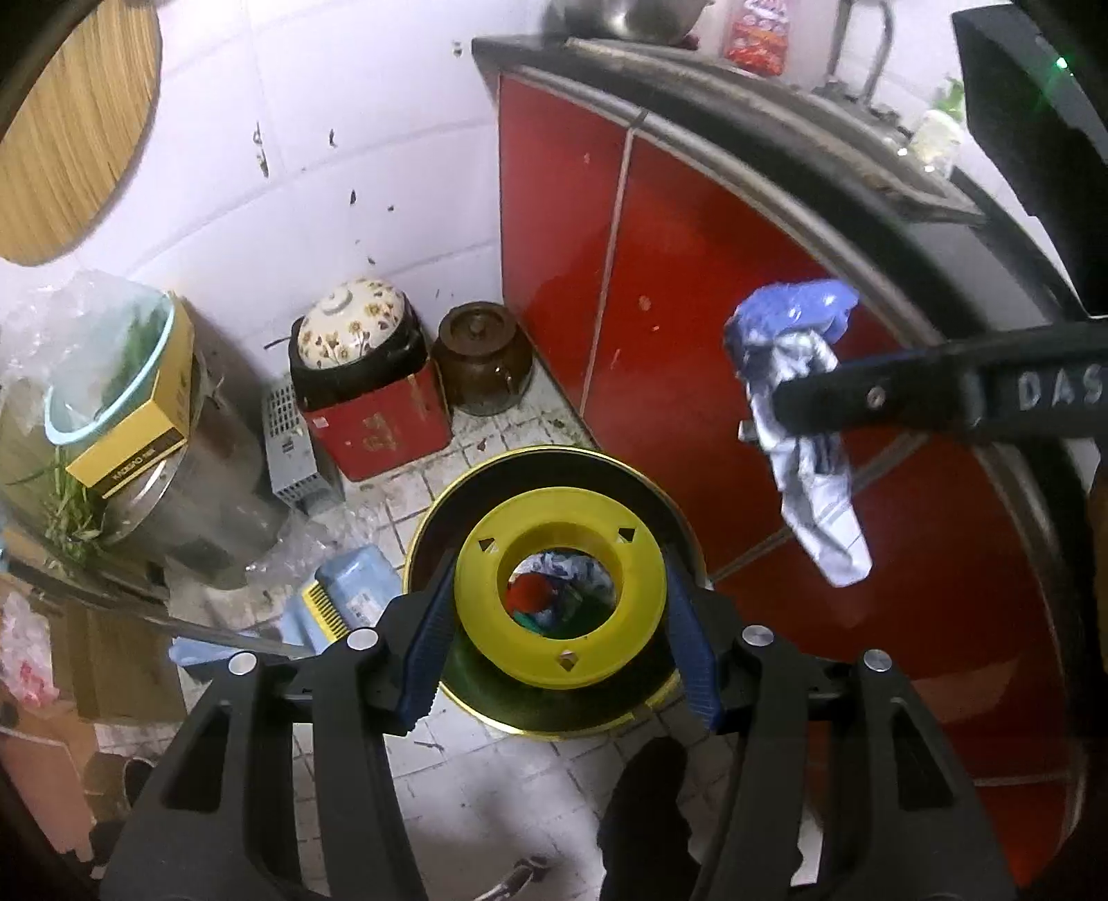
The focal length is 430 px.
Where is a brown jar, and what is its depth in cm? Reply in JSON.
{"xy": [482, 361], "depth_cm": 82.6}
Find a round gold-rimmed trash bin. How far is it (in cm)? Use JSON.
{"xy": [444, 506], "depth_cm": 35.7}
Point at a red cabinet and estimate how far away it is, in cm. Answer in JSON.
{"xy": [693, 292], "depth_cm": 40.2}
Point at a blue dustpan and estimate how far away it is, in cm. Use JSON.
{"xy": [347, 597], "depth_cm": 72.2}
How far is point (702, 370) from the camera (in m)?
0.447
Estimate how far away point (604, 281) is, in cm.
55.0
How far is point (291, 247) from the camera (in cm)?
62.3
